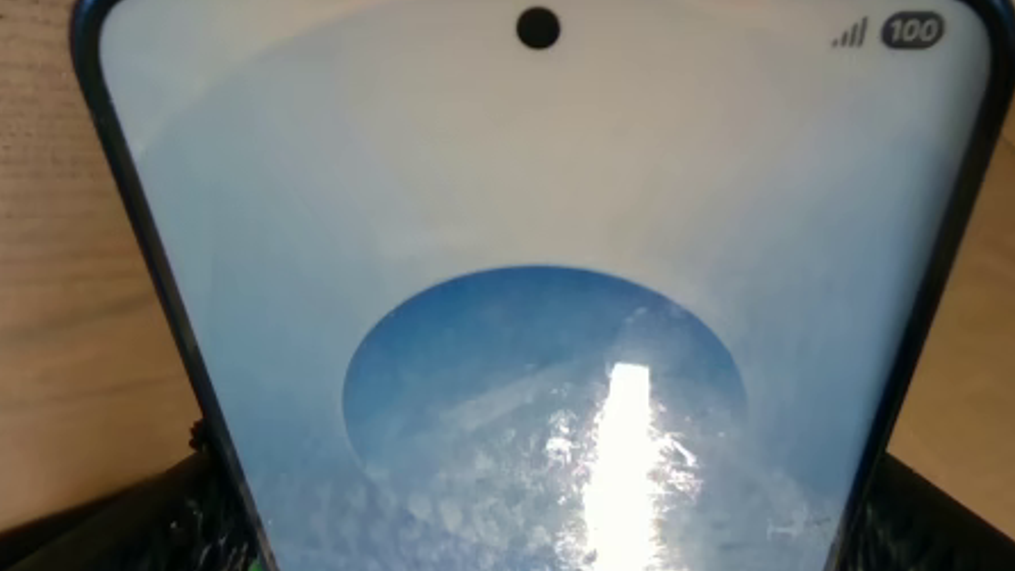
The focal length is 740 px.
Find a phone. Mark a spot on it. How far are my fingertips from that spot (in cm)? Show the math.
Where the fingertips would meet: at (547, 490), depth ~ 9.5 cm
Phone: at (551, 183), depth ~ 6.6 cm
Forward = object depth - fingertip depth = 6.6 - 9.5 = -2.9 cm
Right of the fingertips ~ 0.1 cm
Down from the fingertips ~ -3.8 cm
Distance = sqrt(forward**2 + right**2 + down**2) = sqrt((-2.9)**2 + 0.1**2 + (-3.8)**2) = 4.8 cm
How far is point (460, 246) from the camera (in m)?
0.07
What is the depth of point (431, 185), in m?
0.07
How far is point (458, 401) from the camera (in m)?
0.08
